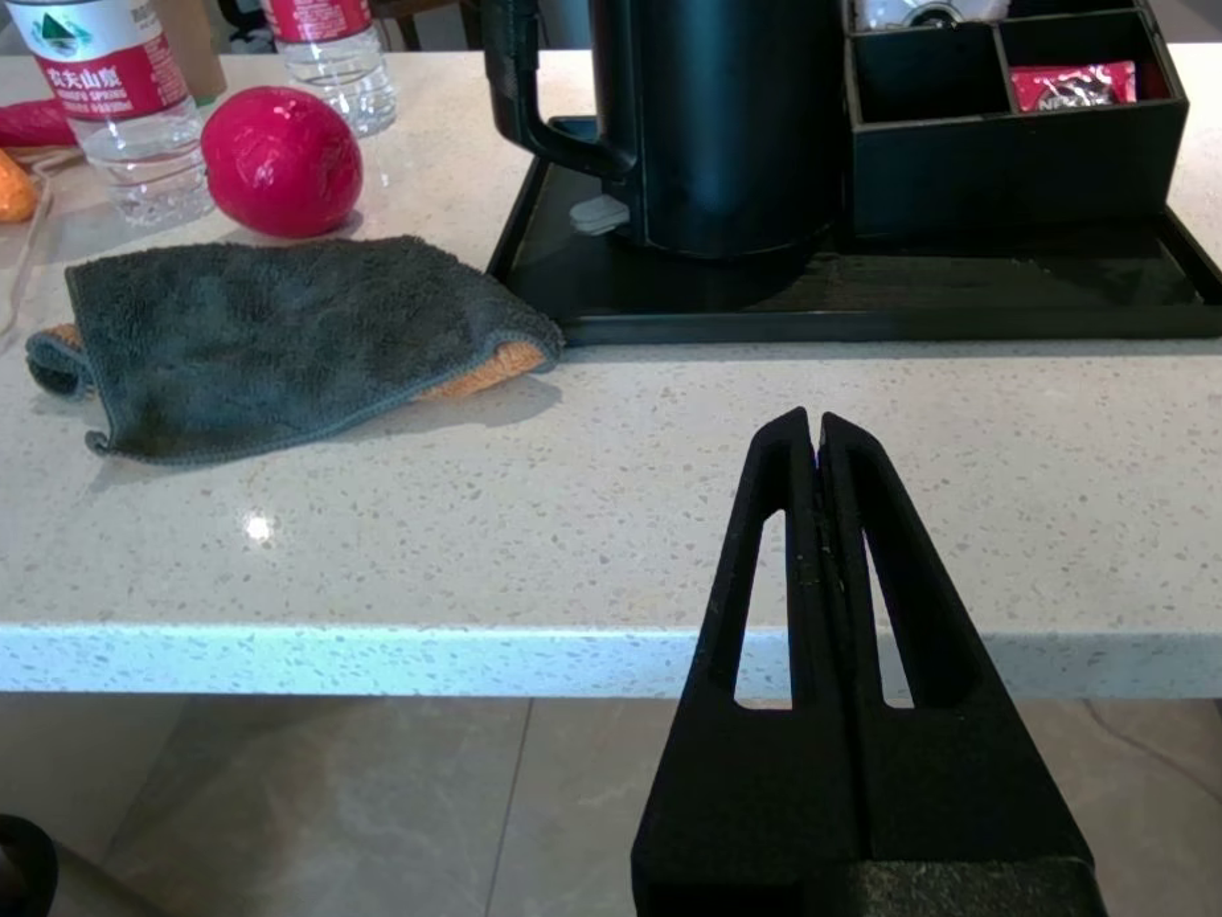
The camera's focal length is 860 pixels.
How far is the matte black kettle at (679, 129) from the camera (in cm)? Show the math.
Actual size: about 17.6 cm
Endpoints: (499, 129), (844, 129)
Apparent size = 844 - 499 = 345 px
Distance = focal length * actual size / apparent size = 860 * 17.6 / 345 = 43.9 cm
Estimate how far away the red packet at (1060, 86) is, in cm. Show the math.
Actual size: about 6.4 cm
Endpoints: (1015, 89), (1135, 83)
Apparent size = sqrt((1135 - 1015)^2 + (89 - 83)^2) = 120 px
Distance = focal length * actual size / apparent size = 860 * 6.4 / 120 = 45.9 cm
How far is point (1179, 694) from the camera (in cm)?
30.6
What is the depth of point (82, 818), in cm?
112.0
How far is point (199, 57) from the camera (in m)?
0.608
